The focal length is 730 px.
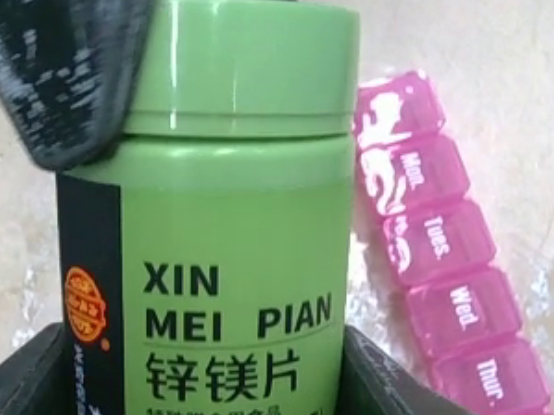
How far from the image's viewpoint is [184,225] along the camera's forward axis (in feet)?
0.326

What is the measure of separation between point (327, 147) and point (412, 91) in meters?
0.207

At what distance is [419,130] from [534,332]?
0.094 m

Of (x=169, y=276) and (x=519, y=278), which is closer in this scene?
(x=169, y=276)

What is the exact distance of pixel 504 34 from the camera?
342 millimetres

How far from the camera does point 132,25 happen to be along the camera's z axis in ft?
0.299

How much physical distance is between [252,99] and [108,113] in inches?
0.75

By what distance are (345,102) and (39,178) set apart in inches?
8.96

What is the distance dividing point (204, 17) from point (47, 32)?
2.0 cm

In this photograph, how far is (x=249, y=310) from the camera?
4.09 inches

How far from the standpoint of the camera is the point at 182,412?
0.346 feet

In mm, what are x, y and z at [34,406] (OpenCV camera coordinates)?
(-35, 29, 101)

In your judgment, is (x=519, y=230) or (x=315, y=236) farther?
(x=519, y=230)

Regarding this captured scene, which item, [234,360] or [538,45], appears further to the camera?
[538,45]

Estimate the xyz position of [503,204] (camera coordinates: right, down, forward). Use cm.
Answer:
(9.5, -0.1, 31.7)

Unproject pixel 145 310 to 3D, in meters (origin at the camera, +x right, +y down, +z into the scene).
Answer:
(-0.019, 0.015, 0.103)

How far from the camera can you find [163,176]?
0.320 feet

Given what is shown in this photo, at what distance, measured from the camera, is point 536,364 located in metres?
0.276

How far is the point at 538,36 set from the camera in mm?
343

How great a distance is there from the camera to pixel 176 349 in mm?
103

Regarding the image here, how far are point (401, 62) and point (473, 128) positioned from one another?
1.71 inches

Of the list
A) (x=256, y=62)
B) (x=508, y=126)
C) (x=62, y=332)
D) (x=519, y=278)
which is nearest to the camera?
(x=256, y=62)

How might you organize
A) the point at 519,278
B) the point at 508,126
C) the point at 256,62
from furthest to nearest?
the point at 508,126, the point at 519,278, the point at 256,62
